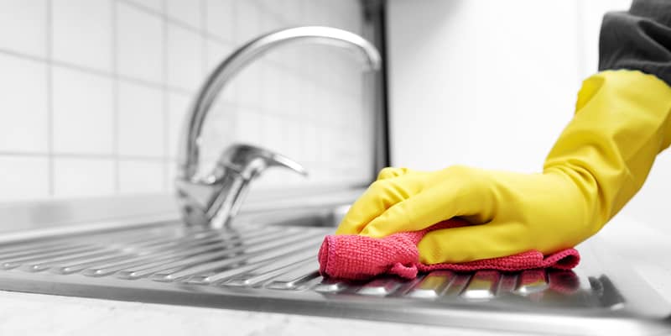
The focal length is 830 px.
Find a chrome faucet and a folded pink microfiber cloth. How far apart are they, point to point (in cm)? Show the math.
Chrome faucet: pixel (241, 158), depth: about 106.6 cm
Folded pink microfiber cloth: pixel (407, 257), depth: about 66.0 cm
Difference across the image: about 19.6 cm
Depth difference = 106.6 - 66.0 = 40.6 cm
Total distance = sqrt(difference across the image^2 + depth difference^2) = sqrt(19.6^2 + 40.6^2) = 45.1 cm
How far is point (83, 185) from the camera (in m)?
1.028
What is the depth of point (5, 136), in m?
0.930
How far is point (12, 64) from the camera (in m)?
0.938
